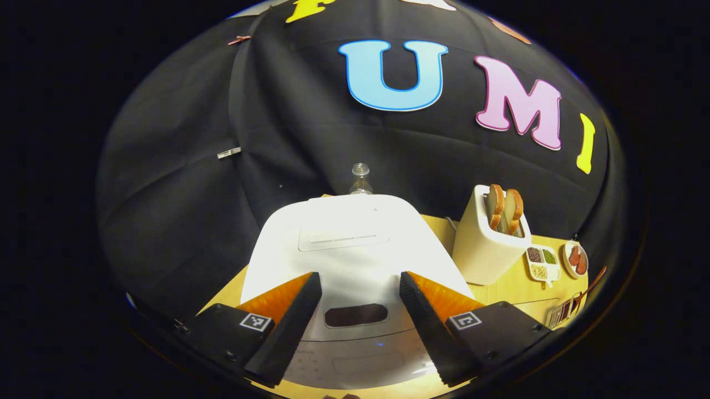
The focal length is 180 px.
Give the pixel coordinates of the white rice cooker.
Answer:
(344,238)

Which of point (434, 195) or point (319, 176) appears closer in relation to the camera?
point (434, 195)

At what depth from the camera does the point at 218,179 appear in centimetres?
55.2

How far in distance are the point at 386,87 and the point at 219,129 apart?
0.632 metres

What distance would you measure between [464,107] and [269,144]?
66.8 cm

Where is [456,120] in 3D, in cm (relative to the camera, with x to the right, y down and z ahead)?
(27.6, -26.0, 38.1)

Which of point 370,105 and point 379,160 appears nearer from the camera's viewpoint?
point 370,105

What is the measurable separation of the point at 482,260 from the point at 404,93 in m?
0.490

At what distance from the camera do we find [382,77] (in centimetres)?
37.3

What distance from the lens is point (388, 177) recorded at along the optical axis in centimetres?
54.4

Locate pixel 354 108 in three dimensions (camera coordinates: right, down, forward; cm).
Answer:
(-0.6, -31.8, 45.7)

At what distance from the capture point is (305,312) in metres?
0.101

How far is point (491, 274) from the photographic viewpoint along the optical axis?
252mm

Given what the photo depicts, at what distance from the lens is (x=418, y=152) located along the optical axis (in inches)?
18.55

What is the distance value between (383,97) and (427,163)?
254 millimetres

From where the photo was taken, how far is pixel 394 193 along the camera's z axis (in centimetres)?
56.8

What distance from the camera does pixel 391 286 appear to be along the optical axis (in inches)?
5.94

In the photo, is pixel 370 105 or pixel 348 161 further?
pixel 348 161
